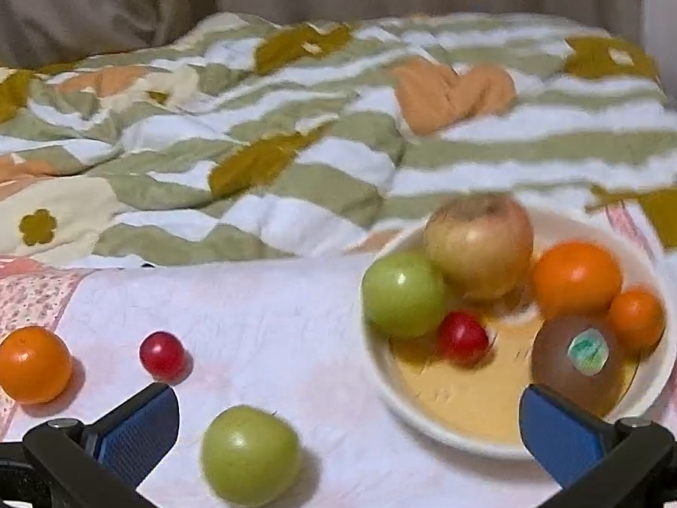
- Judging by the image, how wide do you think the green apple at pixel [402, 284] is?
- 4.8 cm
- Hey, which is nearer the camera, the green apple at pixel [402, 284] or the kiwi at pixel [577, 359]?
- That would be the kiwi.
